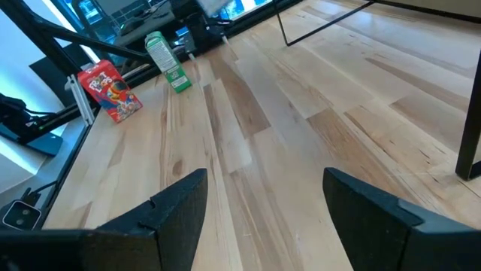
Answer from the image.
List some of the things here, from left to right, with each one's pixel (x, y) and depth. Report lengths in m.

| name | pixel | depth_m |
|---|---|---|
| black metal frame | [52, 194] | 0.455 |
| red juice carton | [102, 81] | 0.527 |
| green milk carton | [156, 45] | 0.497 |
| black metal frame | [267, 10] | 0.719 |

